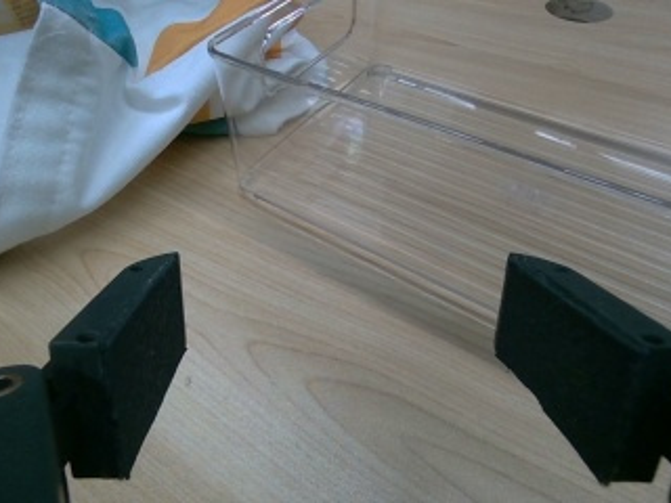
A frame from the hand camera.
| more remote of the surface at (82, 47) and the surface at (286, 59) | The surface at (286, 59). |
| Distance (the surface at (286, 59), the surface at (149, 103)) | 9 cm. |
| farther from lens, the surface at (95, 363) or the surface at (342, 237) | The surface at (342, 237). |
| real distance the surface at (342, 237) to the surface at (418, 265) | 4 cm. |
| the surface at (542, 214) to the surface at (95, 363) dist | 22 cm. |
